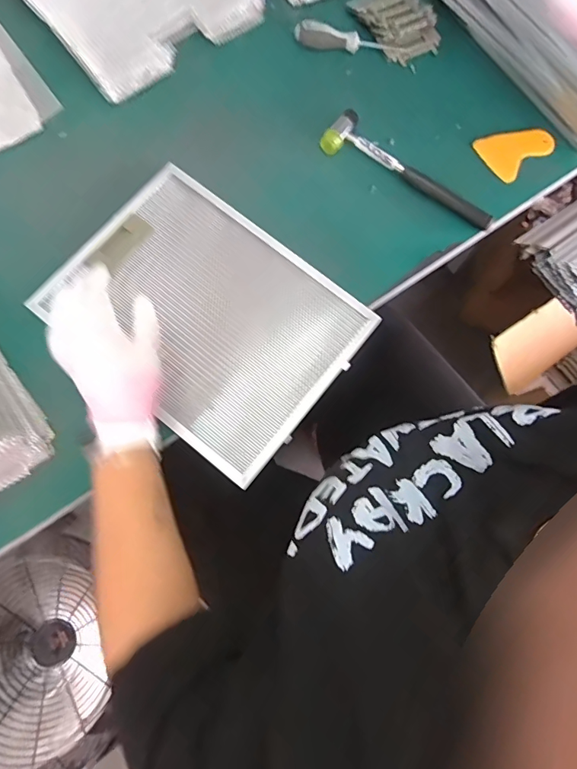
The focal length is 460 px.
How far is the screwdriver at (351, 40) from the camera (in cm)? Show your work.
Opposite edges: (298, 23), (403, 52)
Actual span parallel to the image plane ≈ 15.4 cm
Apparent span = sqrt((403 - 298)^2 + (52 - 23)^2) = 109 px
Depth = focal length * actual span / apparent span = 460 * 15.4 / 109 = 65.0 cm
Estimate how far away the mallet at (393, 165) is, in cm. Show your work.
Opposite edges: (338, 118), (485, 230)
Actual span parallel to the image plane ≈ 24.5 cm
Apparent span = sqrt((485 - 338)^2 + (230 - 118)^2) = 185 px
Depth = focal length * actual span / apparent span = 460 * 24.5 / 185 = 60.9 cm
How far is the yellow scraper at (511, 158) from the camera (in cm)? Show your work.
Opposite edges: (490, 171), (546, 130)
Actual span parallel to the image plane ≈ 9.5 cm
Apparent span = sqrt((546 - 490)^2 + (171 - 130)^2) = 69 px
Depth = focal length * actual span / apparent span = 460 * 9.5 / 69 = 63.3 cm
